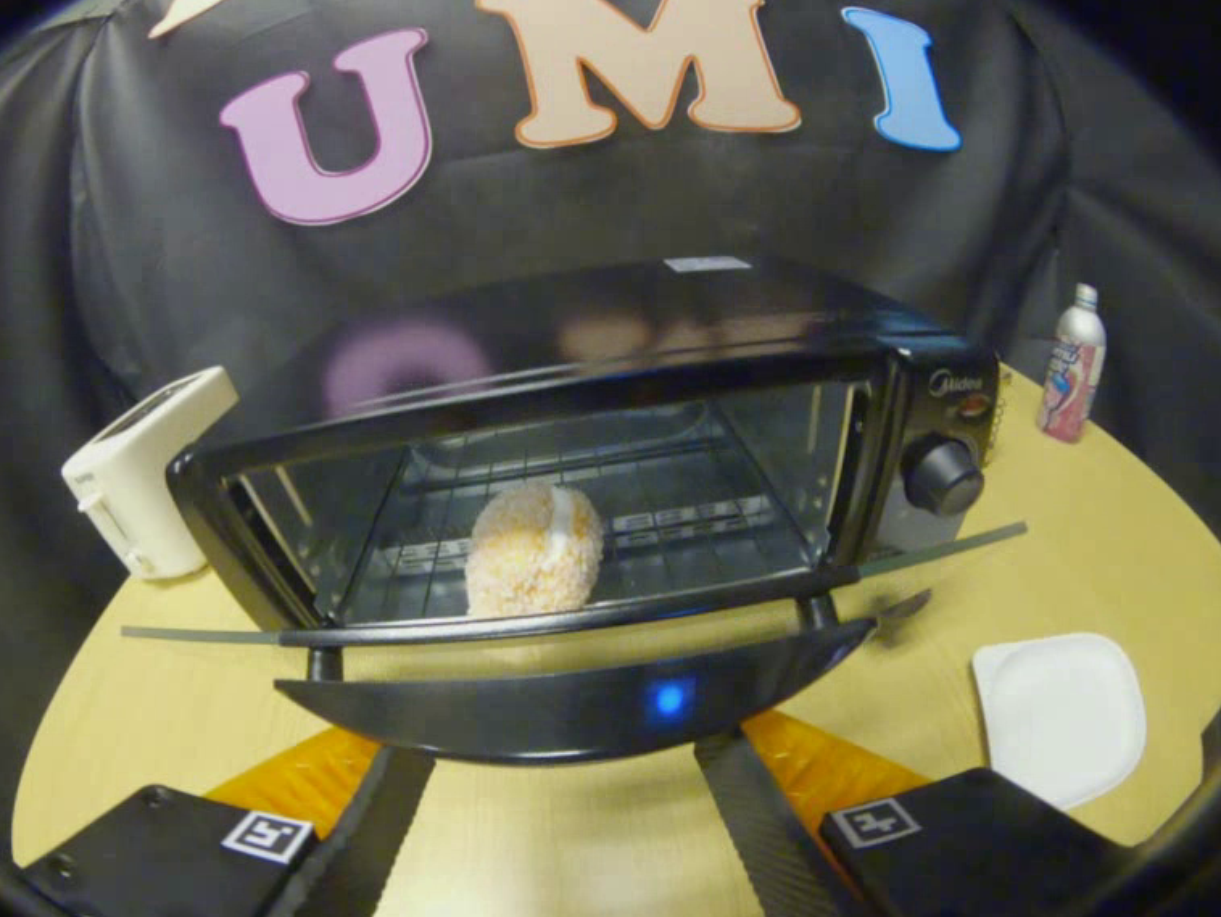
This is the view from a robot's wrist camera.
The food width?
2.2 in
camera to the food distance pls
8.0 in
